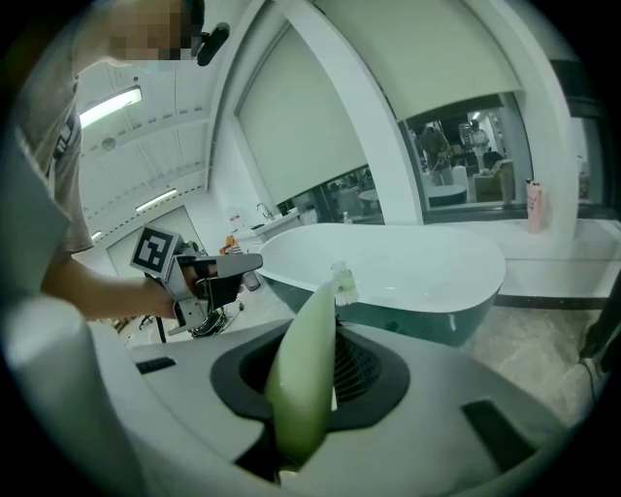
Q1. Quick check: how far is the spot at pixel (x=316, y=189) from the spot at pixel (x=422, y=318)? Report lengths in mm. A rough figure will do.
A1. 1414 mm

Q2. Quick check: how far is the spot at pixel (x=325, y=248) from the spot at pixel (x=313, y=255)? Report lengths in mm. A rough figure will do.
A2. 103 mm

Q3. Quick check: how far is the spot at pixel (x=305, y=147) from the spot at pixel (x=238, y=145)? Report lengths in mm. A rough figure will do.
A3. 1154 mm

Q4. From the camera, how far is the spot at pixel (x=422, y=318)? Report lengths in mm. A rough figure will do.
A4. 290 mm

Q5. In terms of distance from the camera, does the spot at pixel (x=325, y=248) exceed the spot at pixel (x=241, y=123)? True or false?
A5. false

